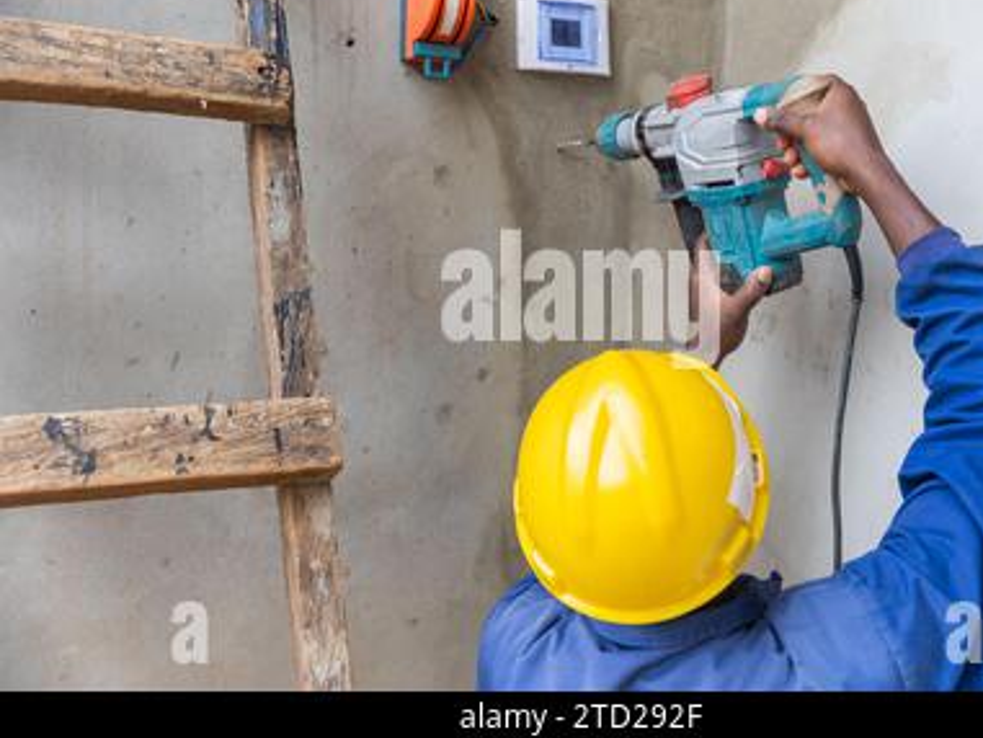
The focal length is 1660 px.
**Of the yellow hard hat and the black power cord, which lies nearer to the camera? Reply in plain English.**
Pretty sure it's the yellow hard hat.

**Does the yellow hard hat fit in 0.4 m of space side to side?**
yes

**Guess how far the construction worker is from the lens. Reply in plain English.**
Around 1.52 m.

